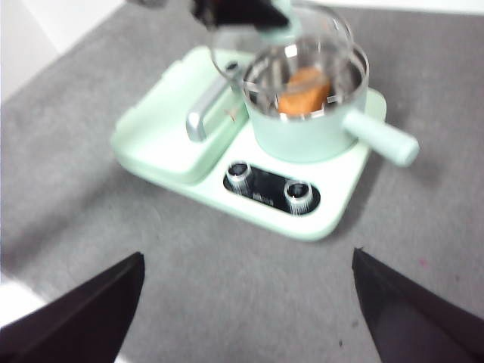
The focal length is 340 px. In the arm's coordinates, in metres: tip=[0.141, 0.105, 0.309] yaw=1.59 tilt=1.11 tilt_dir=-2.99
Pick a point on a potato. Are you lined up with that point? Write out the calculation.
Potato: at (305, 93)
Where the gripper would land if it went straight down: below the image
Offset right in the image ≈ 0.034 m
Offset up in the image ≈ 0.292 m
Image right, in the arm's axes = (cos(yaw), sin(yaw)) = (cos(1.59), sin(1.59)) = (-0.019, 1.000)
Image up, in the arm's axes = (-sin(yaw), cos(yaw)) = (-1.000, -0.019)
Move = offset right · image right + offset up · image up = 0.034 · (-0.019, 1.000) + 0.292 · (-1.000, -0.019) = (-0.293, 0.028) m
Goal = tip + move = (0.141, 0.105) + (-0.293, 0.028) = (-0.152, 0.133) m
Distance to move = √((-0.293)² + 0.028²) = 0.294 m
Lined up (within 0.02 m)? 0.294 ≥ 0.02, so no
